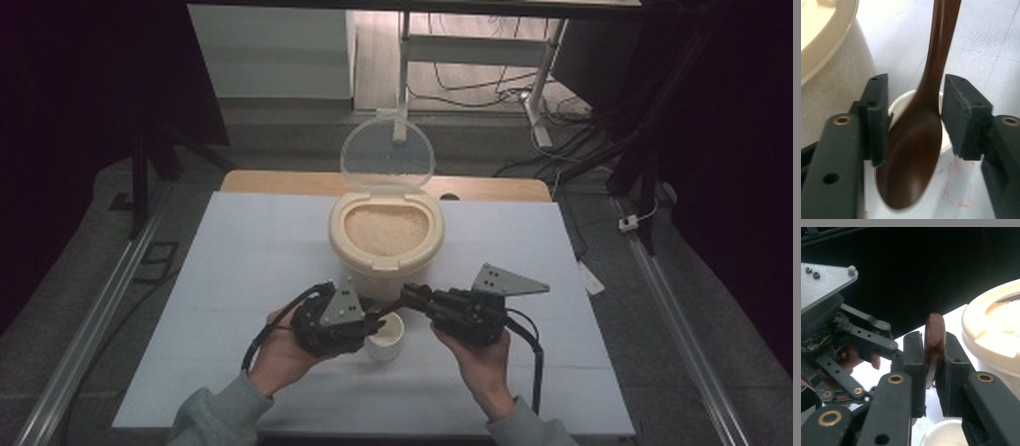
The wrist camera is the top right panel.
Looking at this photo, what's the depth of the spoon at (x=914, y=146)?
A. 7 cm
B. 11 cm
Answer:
B.
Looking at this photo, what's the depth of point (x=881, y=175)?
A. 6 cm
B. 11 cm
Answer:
B.
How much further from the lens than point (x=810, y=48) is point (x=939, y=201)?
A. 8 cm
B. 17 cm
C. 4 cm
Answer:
A.
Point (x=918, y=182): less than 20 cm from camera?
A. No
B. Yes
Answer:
B.
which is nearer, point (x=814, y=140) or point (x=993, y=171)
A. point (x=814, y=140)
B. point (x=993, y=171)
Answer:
B.
